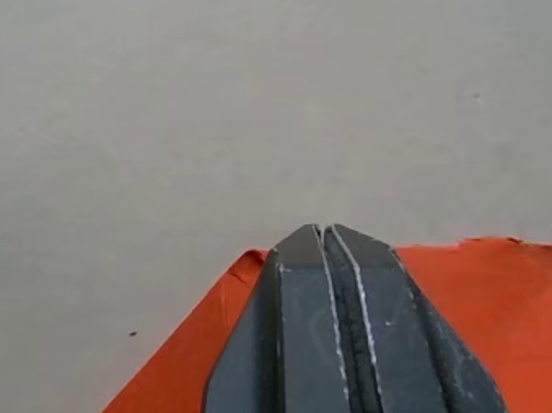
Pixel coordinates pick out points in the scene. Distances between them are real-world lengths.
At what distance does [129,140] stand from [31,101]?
0.059ft

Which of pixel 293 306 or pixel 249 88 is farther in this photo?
pixel 249 88

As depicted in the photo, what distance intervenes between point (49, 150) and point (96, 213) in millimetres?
14

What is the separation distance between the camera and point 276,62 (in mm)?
128

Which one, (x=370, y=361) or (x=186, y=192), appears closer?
(x=370, y=361)

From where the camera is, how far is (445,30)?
145mm

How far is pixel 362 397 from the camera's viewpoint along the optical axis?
0.200ft

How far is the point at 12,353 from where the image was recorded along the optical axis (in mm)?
90

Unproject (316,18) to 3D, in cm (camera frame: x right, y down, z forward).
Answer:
(0.9, -4.0, 13.7)

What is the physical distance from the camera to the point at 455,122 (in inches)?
5.20

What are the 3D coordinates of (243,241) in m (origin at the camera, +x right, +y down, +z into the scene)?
(-0.005, 0.006, 0.107)

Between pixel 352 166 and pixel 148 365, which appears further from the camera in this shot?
pixel 352 166

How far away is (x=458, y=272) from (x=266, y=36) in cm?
6.0

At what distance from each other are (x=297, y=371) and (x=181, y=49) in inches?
3.13

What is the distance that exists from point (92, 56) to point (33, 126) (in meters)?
0.02

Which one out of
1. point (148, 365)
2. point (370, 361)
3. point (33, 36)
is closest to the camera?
point (370, 361)

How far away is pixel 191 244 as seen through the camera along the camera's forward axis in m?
0.10

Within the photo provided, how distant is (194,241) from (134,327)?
0.02 m

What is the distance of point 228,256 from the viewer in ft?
0.34

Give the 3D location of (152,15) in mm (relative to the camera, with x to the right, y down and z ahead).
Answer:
(-24, -38, 125)

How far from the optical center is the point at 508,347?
0.336 feet

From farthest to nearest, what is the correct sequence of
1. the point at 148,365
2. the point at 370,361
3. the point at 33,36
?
1. the point at 33,36
2. the point at 148,365
3. the point at 370,361

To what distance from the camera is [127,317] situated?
0.10m
